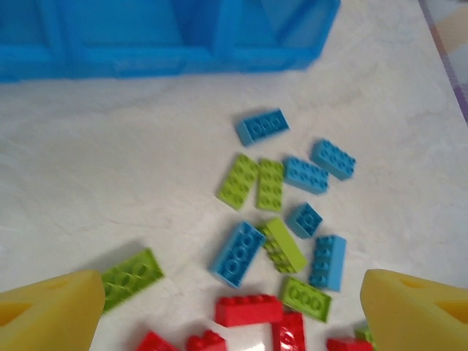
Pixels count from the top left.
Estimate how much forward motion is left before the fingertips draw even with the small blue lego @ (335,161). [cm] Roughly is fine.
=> approximately 30 centimeters
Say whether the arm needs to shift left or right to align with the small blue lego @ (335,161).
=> right
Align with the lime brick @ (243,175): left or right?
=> right
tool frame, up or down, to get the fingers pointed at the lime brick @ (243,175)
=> down
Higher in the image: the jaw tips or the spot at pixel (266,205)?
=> the spot at pixel (266,205)
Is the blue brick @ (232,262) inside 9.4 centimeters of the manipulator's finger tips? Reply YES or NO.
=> NO
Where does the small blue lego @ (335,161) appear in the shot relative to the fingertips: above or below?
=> above
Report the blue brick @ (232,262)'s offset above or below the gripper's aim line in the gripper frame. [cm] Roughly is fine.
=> down: 14 centimeters
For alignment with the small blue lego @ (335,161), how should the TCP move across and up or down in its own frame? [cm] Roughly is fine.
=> right: 15 centimeters, down: 8 centimeters
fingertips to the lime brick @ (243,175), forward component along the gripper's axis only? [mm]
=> approximately 241 millimeters
